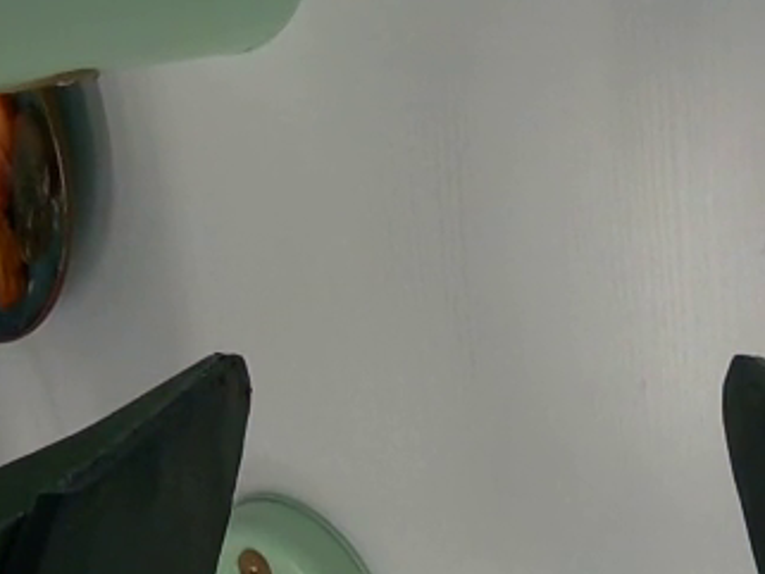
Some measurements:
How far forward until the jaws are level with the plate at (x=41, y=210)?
roughly 23 cm

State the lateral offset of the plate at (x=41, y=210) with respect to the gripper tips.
22 cm left

